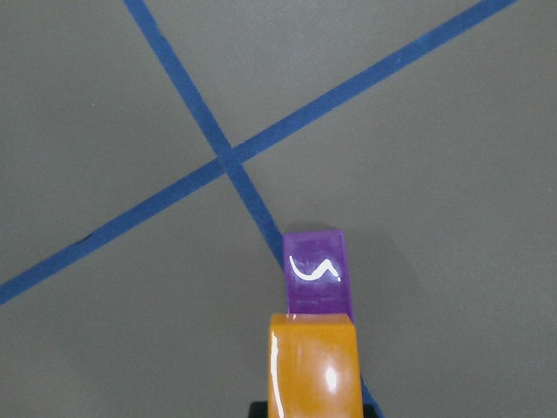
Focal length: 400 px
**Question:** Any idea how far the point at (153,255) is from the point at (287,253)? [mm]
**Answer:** About 80 millimeters.

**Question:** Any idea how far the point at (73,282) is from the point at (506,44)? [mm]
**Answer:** About 272 millimeters.

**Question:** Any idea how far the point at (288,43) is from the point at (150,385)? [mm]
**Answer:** About 205 millimeters.

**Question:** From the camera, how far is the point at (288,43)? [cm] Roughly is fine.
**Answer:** Its depth is about 22 centimeters.

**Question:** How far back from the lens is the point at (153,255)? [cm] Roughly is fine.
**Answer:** Depth: 23 centimeters.

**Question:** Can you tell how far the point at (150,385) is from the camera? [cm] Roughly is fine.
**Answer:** It's roughly 22 centimeters from the lens.

